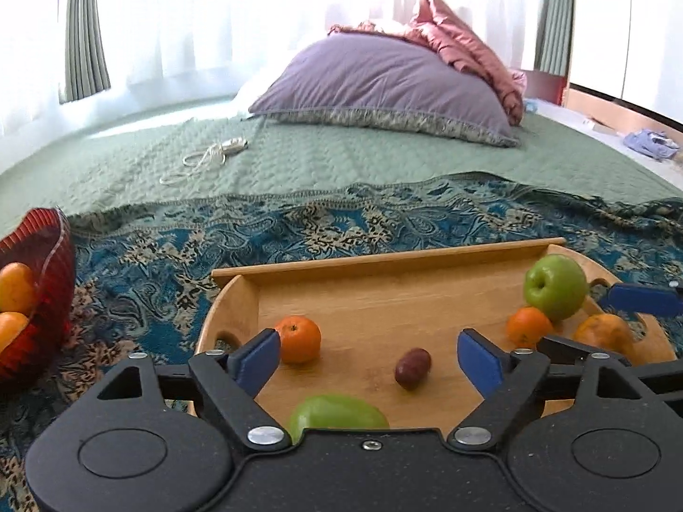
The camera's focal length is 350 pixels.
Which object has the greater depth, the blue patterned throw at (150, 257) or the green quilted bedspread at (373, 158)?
green quilted bedspread
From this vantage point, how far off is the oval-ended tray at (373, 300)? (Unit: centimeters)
30
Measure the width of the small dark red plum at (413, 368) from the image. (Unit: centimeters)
3
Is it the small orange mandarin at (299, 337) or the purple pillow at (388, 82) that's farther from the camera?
purple pillow
